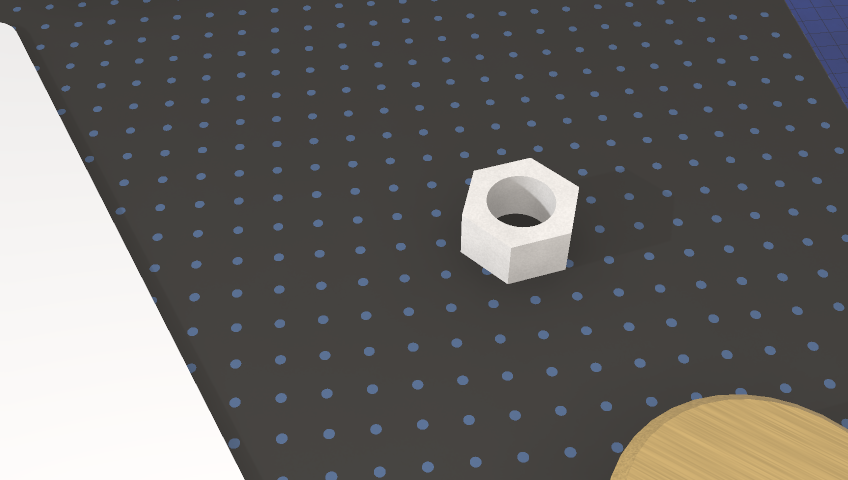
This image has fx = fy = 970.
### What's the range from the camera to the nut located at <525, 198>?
36.2 cm.

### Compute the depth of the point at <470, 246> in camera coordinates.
34.9 cm or so.

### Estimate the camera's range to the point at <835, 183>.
The depth is 37.8 cm.

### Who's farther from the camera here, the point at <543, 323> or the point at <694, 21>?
I think the point at <694, 21>.

